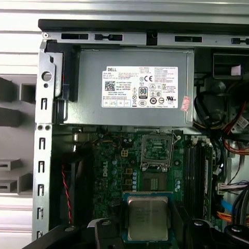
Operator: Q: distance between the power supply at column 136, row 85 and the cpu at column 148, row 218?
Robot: I'd say 12.5 cm.
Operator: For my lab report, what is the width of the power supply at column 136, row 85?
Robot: That'd be about 7.7 cm.
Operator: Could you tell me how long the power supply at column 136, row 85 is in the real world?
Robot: I'd say 11.6 cm.
